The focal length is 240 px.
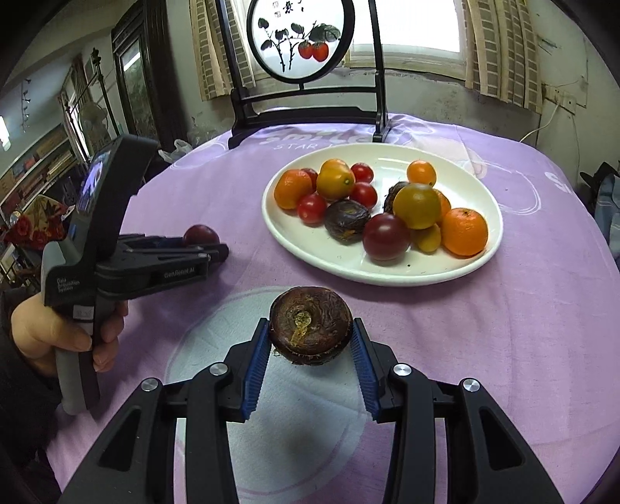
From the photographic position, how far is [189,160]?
1.519 feet

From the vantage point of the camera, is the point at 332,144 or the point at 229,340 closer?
the point at 229,340

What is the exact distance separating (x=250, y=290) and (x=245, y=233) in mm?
82

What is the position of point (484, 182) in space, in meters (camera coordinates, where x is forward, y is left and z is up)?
(0.264, -0.250, 0.118)

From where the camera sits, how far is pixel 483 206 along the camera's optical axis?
0.687 ft

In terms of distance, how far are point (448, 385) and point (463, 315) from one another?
4.32 inches

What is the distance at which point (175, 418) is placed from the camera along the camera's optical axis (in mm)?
60

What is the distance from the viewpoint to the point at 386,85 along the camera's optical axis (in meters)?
0.78

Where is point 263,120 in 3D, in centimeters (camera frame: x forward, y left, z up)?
(50.4, 11.8, 35.3)

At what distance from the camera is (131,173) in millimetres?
106

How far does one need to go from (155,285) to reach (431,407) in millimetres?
154

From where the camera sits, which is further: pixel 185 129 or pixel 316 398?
pixel 185 129

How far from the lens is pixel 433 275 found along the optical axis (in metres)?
0.14

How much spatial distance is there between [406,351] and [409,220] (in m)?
0.10

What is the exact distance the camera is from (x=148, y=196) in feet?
1.25

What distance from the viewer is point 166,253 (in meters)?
0.15

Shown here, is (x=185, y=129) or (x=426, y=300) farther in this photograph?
(x=185, y=129)

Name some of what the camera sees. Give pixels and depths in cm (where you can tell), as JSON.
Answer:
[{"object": "white oval plate", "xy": [387, 271]}, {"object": "black wooden stand", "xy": [306, 116], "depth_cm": 45.8}, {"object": "wrinkled dark brown fruit", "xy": [310, 324], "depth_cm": 11.0}, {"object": "tomato", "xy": [200, 235], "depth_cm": 22.2}]
